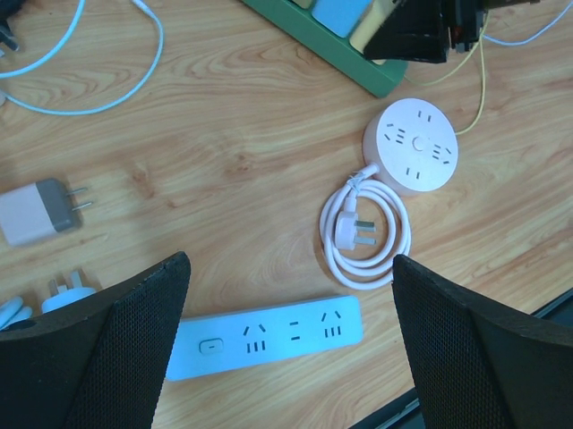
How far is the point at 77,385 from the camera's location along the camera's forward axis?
0.238 ft

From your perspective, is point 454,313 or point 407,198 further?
point 407,198

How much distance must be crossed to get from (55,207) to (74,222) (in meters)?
0.02

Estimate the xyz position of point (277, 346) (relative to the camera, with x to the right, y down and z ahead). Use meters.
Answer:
(-0.012, 0.109, 0.294)

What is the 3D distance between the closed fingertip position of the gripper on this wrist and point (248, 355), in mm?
169

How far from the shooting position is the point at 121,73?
0.31 meters

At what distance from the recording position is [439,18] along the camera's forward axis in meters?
0.27

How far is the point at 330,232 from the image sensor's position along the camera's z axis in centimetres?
33.0

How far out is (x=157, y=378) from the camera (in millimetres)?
115

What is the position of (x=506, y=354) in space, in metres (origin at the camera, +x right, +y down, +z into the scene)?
(0.044, 0.028, 0.070)

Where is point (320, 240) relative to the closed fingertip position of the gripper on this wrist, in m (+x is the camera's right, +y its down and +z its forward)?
(0.028, 0.003, 0.196)

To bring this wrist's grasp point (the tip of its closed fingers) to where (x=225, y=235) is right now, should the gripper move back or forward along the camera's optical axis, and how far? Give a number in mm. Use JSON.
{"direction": "forward", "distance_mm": 170}

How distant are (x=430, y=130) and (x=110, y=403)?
36.5 cm

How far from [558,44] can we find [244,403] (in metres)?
0.61

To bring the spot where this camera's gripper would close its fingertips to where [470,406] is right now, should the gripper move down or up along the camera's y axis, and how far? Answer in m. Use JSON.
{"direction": "down", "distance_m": 0.026}

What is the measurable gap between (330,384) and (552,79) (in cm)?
49.7

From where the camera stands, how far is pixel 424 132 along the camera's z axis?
0.36 meters

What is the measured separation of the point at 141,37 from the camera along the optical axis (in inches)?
12.49

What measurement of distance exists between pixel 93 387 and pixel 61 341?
0.02 metres

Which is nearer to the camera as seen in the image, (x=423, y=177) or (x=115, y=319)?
(x=115, y=319)

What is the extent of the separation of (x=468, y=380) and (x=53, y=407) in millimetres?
92

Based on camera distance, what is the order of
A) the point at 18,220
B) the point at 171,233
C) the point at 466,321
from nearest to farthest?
1. the point at 466,321
2. the point at 18,220
3. the point at 171,233

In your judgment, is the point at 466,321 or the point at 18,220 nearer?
the point at 466,321

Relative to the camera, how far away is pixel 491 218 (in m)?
0.41

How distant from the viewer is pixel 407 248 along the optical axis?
36.5 centimetres

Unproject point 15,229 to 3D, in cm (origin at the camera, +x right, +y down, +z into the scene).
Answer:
(-20.0, 0.9, 24.9)

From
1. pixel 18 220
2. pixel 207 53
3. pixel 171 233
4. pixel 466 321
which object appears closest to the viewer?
pixel 466 321
